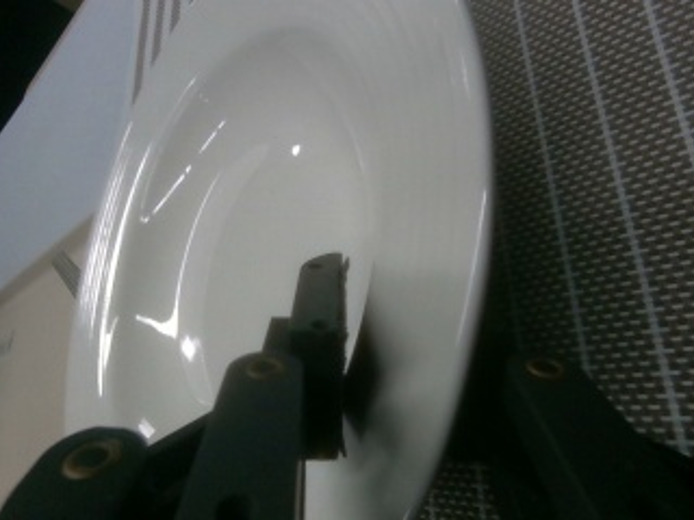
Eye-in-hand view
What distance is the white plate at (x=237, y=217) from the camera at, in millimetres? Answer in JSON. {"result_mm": 192}
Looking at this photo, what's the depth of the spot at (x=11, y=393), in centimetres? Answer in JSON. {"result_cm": 40.9}
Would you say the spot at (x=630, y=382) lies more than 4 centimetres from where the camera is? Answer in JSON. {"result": true}
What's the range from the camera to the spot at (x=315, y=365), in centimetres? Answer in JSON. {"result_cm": 7.7}
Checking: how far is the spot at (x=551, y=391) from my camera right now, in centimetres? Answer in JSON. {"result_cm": 6.7}
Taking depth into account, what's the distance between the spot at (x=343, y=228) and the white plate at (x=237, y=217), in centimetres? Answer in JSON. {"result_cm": 6.9}
